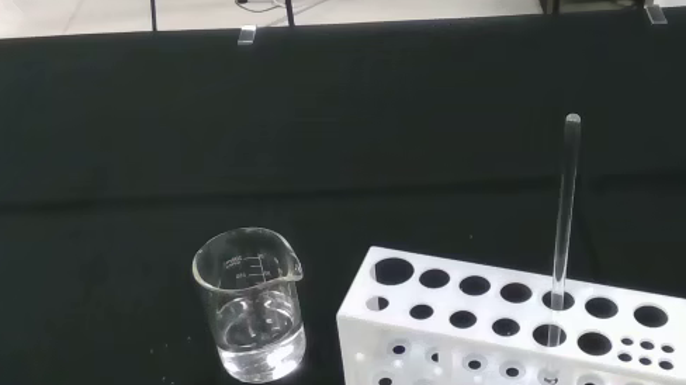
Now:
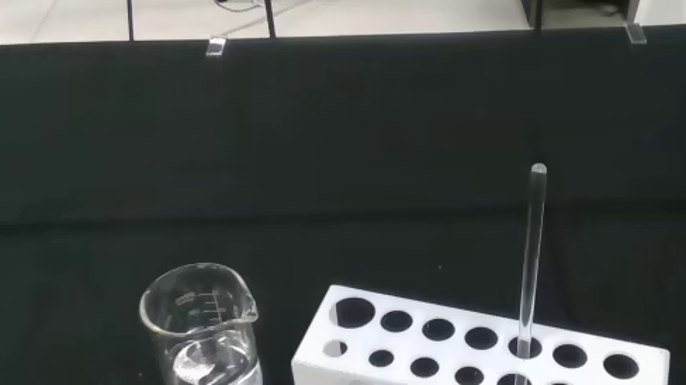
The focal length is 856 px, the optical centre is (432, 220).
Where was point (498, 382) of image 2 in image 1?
[533, 332]
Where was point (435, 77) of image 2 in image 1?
[460, 60]
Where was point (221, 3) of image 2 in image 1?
[242, 4]
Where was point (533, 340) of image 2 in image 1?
[566, 294]
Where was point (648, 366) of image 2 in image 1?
[677, 315]
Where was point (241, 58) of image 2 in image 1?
[271, 45]
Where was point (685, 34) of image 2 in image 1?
out of view
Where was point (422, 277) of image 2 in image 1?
[454, 245]
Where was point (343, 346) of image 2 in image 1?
[384, 301]
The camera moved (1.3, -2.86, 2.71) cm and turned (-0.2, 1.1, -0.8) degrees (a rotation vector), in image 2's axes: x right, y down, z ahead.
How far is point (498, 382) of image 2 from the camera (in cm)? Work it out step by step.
In image 1: (533, 332)
Lens distortion: small
With the camera's turn undone = (533, 332) rotated by (0.2, -1.1, 0.8) degrees = (515, 330)
Disparity in y = 330 - 382 = -52 px
Pixels from centre = 330 - 220 = 110 px
Depth = (focal length * move down - pixels from centre * move ahead) / disparity = (856 * (-2.86) - 110 * 2.71) / (-52) = (-2448.16 - 298.1) / (-52) = -2746.26 / (-52) = 52.8 cm
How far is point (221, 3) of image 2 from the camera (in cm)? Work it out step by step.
In image 1: (242, 4)
Lens distortion: small
With the camera's turn undone = (242, 4) rotated by (0.2, -1.1, 0.8) degrees = (228, -3)
Disparity in x = 228 - 221 = 7 px, too small to triangulate
Depth by eye: about 265.5 cm
